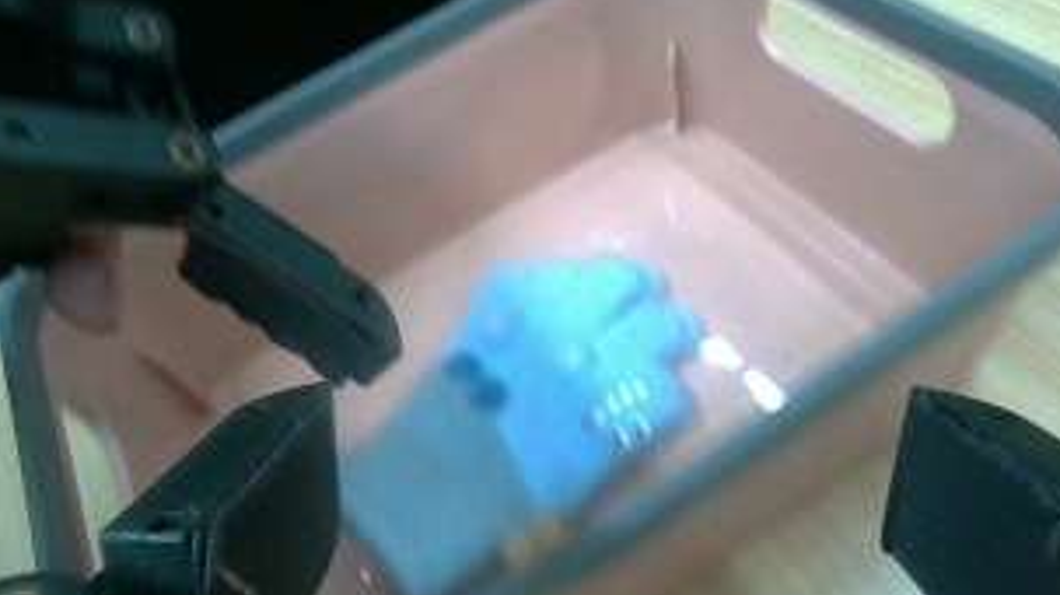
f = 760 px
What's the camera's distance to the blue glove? 241 millimeters.
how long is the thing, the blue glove 134 millimeters.
